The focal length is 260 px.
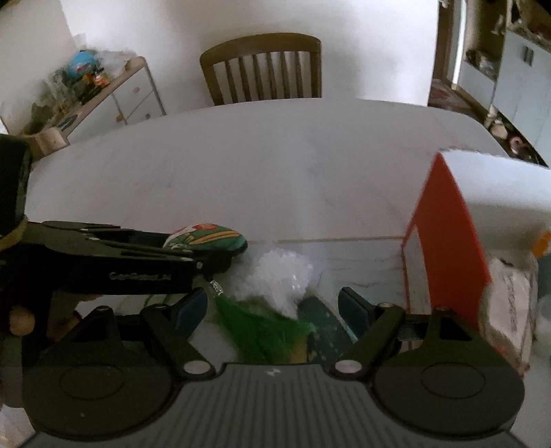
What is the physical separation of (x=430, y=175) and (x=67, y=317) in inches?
9.65

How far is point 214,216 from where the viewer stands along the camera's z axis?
26.9cm

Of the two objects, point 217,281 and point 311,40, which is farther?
point 311,40

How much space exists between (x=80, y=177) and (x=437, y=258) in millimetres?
543

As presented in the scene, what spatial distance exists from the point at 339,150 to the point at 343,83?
2.899ft

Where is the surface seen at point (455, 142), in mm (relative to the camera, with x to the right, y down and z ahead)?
(274, -131, 300)

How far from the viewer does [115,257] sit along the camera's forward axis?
0.103 metres

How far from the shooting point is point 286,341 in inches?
6.47

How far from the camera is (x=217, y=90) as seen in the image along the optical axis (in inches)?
34.73

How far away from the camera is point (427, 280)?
14.8 centimetres

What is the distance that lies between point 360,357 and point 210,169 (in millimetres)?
301

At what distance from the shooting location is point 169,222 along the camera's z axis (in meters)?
0.274

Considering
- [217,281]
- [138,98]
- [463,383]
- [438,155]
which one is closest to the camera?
[463,383]

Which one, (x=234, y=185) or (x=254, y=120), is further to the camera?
(x=254, y=120)

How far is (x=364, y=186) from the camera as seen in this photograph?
0.268m

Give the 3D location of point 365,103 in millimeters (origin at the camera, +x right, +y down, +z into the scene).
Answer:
(156, -215, 380)

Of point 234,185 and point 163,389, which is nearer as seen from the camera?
point 163,389

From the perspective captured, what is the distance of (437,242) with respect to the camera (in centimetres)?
13.6

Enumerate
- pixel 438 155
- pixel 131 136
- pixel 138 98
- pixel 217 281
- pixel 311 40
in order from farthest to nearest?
pixel 138 98 → pixel 311 40 → pixel 131 136 → pixel 217 281 → pixel 438 155

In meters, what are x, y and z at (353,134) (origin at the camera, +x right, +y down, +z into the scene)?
(0.111, -0.131, 0.327)

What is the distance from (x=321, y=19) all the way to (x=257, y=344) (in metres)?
1.084

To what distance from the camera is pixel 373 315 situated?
0.304 ft

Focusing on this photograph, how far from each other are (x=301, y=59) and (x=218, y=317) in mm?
948
